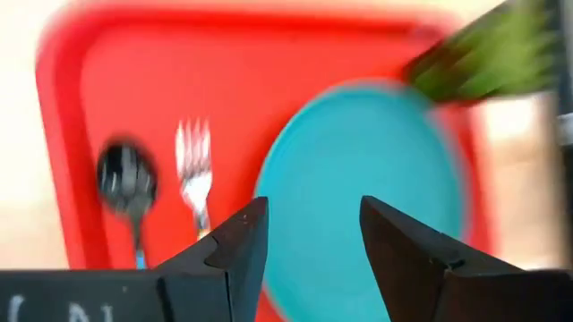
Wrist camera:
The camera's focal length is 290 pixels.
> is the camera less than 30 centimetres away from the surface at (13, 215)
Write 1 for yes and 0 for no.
1
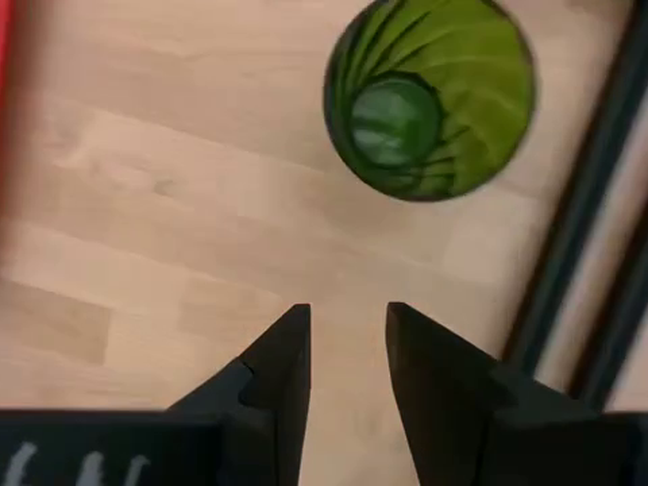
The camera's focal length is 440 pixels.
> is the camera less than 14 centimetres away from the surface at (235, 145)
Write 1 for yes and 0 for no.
0
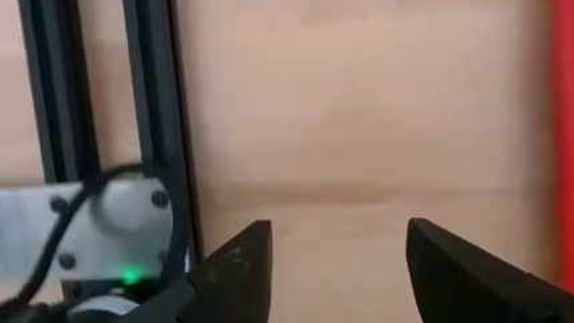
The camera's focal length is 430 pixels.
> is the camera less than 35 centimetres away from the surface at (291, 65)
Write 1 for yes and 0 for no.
1
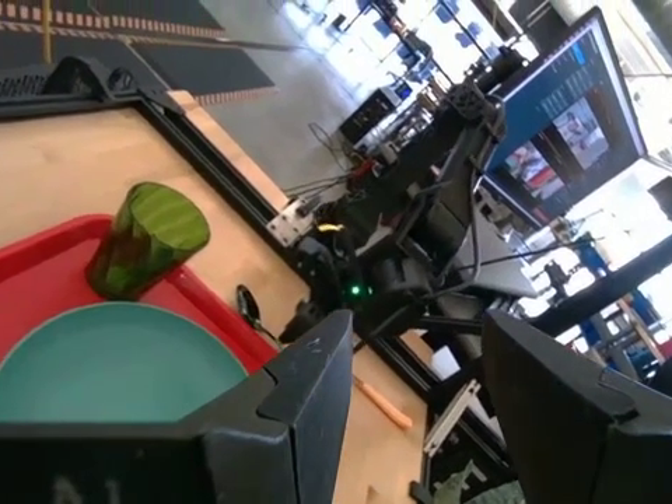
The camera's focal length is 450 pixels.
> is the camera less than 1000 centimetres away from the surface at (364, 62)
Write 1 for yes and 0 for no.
1
